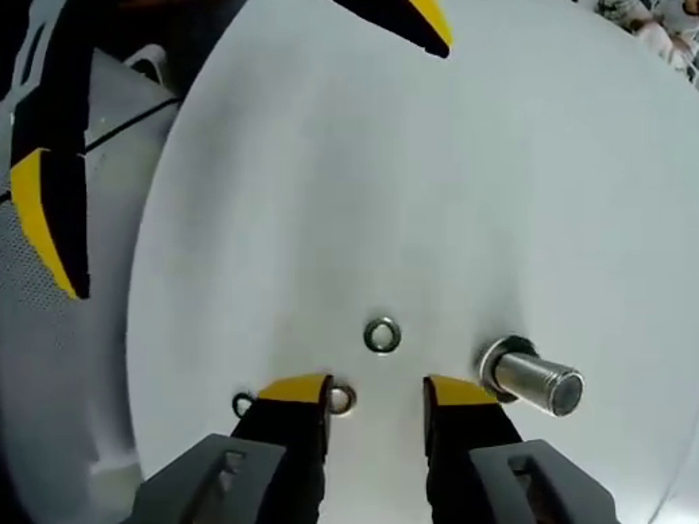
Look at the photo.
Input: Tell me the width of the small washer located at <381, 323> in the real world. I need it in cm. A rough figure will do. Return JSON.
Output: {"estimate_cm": 2}
